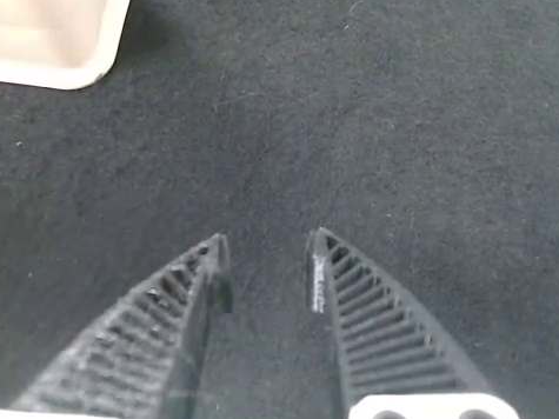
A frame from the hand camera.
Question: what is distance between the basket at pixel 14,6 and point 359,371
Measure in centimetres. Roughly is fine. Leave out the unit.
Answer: 15

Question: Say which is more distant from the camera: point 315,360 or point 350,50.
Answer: point 350,50

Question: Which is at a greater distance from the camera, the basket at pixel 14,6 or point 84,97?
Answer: point 84,97

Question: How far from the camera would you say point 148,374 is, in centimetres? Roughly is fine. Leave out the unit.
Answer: 9

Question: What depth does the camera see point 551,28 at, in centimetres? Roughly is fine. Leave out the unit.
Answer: 23

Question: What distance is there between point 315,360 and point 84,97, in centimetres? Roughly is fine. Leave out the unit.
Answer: 13

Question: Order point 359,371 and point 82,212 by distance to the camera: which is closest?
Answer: point 359,371

